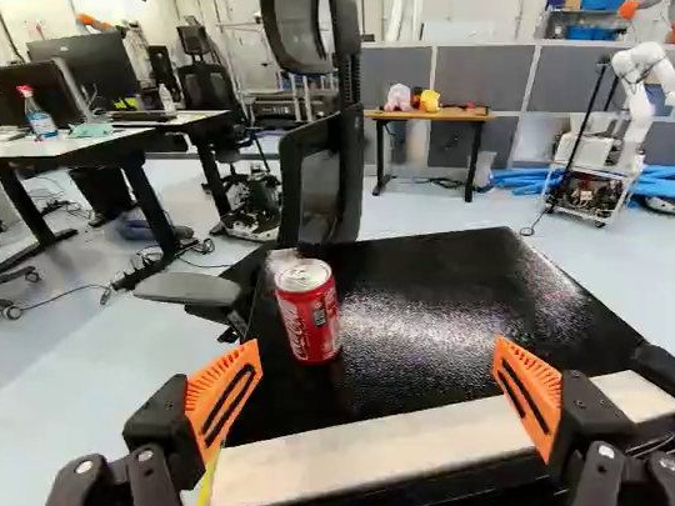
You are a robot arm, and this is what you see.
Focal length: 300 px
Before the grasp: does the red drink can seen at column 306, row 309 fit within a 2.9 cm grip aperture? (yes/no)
No.
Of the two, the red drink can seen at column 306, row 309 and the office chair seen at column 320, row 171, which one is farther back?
The office chair.
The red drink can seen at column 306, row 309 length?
Approximately 11.5 cm.
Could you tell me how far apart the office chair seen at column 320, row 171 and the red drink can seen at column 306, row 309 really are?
Approximately 46.3 cm.
